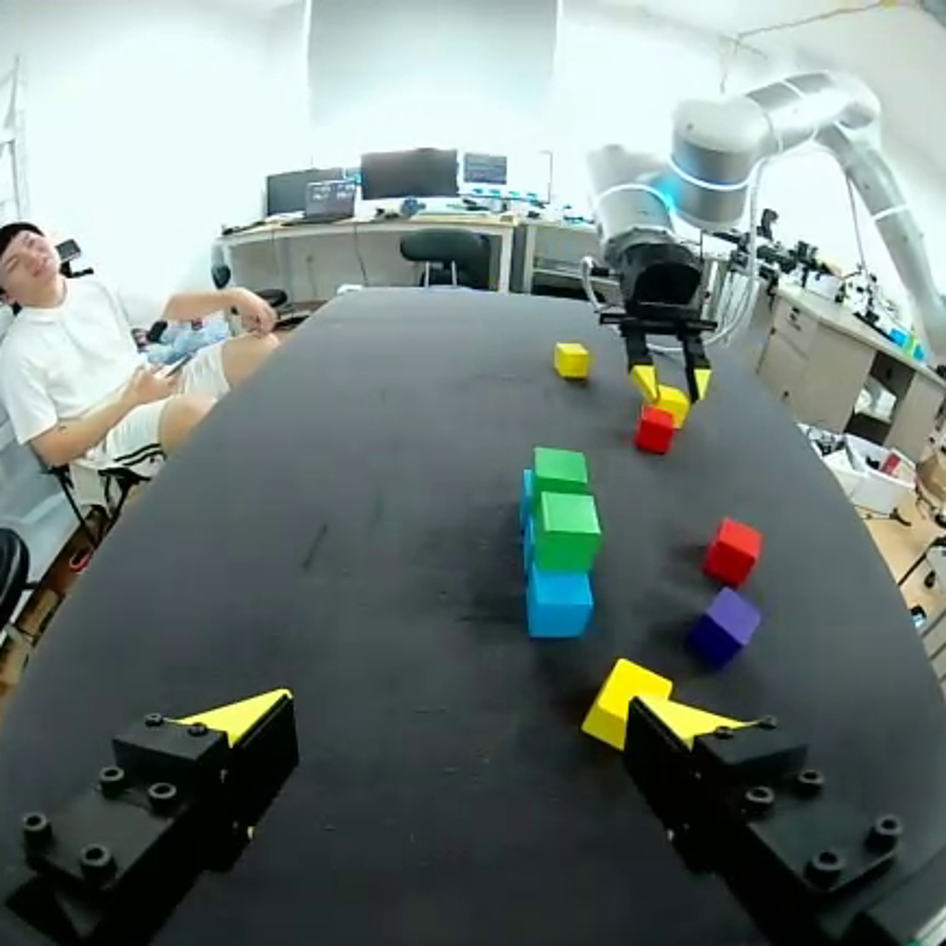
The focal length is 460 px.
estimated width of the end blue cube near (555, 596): 3 centimetres
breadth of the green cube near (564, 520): 3 centimetres
